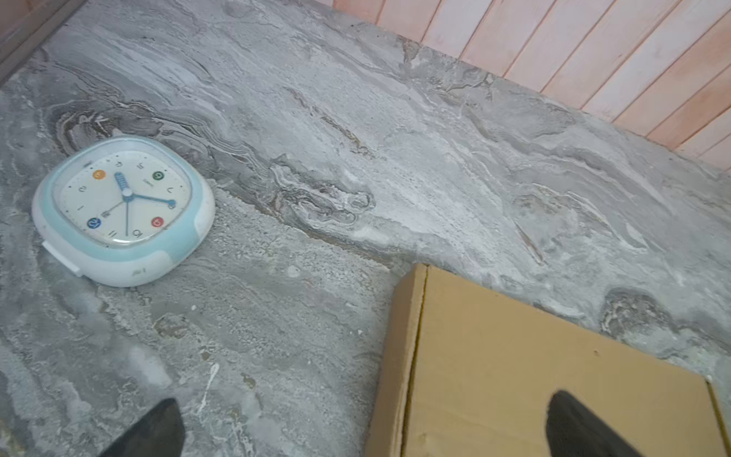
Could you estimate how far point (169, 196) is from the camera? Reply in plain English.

Seen from the camera, point (169, 196) lies at a depth of 258 mm.

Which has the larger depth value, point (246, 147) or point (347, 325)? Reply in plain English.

Between point (347, 325) and point (246, 147), the one that lies farther from the camera is point (246, 147).

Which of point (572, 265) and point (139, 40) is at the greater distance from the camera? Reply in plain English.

Of the pair point (572, 265) and point (139, 40), the one farther out is point (572, 265).

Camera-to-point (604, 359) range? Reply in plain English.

Relative to the camera, point (604, 359) sits at a depth of 305 mm.

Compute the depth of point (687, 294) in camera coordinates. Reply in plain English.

From where the picture was taken, point (687, 294) is about 461 mm away.

